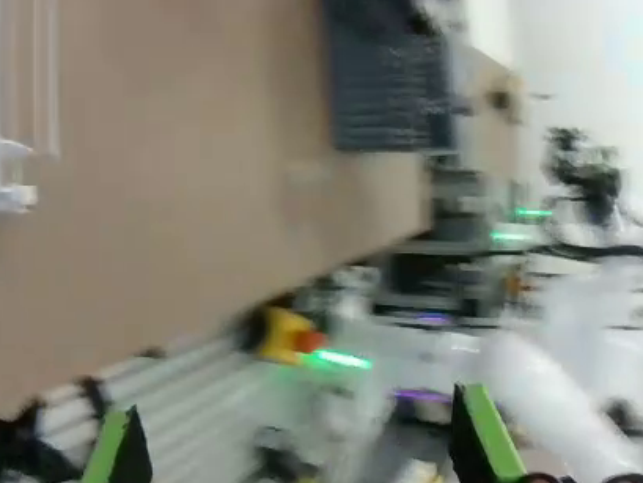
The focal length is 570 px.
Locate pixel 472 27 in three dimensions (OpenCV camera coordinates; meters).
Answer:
(0.673, -0.929, 2.332)

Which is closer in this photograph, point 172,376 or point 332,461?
point 172,376

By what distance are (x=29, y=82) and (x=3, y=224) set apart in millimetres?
107

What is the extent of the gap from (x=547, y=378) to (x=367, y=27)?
582 millimetres

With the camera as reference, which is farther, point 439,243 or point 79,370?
point 439,243

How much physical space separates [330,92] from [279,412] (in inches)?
20.63

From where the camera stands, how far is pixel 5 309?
36.4 centimetres

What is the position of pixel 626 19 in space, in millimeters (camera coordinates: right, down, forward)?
(2010, -1419, 3168)

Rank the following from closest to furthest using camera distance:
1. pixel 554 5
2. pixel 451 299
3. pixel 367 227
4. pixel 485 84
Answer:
1. pixel 367 227
2. pixel 485 84
3. pixel 451 299
4. pixel 554 5

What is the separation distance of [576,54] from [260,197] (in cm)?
345.8

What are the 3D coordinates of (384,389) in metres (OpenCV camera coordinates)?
(0.114, 0.263, 0.995)

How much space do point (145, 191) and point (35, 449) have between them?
0.277 meters

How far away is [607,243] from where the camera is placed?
0.943m

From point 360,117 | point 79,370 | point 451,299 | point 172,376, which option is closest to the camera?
point 79,370

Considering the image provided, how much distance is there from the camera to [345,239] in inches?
32.77

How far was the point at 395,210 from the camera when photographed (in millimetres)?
1013

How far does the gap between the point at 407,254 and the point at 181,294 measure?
93.38 inches

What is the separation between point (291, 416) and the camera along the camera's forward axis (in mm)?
966

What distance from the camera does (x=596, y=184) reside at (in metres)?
0.913

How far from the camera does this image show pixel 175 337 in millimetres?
525

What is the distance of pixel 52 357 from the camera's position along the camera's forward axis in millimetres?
399

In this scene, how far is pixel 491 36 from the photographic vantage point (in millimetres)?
2665
